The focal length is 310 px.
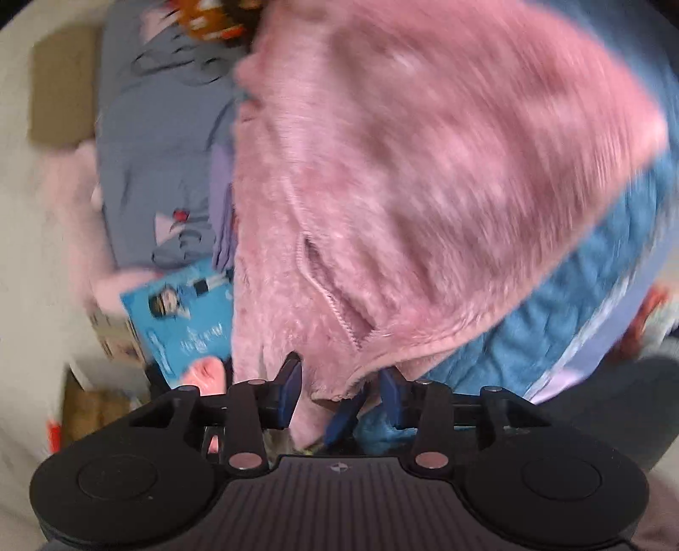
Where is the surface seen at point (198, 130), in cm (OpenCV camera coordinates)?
(-36.6, -42.3, 66.6)

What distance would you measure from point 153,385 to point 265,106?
3.607 feet

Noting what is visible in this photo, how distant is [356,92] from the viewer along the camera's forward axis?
0.162 m

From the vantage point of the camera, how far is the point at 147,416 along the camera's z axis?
6.6 cm

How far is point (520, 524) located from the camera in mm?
34

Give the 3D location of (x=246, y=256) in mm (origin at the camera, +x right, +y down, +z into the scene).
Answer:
(-152, -62, 491)

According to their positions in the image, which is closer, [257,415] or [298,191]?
[257,415]

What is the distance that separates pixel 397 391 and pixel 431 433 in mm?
27

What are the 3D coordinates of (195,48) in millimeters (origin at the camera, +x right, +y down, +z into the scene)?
(-353, -597, 519)

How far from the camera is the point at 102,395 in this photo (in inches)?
47.52

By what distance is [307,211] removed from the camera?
24.3cm

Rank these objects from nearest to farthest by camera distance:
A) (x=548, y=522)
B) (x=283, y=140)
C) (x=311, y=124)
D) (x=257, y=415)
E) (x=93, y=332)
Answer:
(x=548, y=522)
(x=257, y=415)
(x=311, y=124)
(x=283, y=140)
(x=93, y=332)

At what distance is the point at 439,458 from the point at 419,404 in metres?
0.028

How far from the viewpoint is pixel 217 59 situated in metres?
0.554

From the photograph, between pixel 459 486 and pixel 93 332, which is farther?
pixel 93 332

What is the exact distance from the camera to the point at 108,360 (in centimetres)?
120.9

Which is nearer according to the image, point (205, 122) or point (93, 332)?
point (205, 122)

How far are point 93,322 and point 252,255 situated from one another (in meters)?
1.143

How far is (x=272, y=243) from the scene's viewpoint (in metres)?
0.383

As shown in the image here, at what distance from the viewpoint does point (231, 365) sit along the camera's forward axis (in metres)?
0.841

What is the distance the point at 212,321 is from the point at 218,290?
0.293ft

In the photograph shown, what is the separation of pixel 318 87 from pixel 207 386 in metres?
0.832

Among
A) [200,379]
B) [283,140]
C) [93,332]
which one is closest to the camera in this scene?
[283,140]
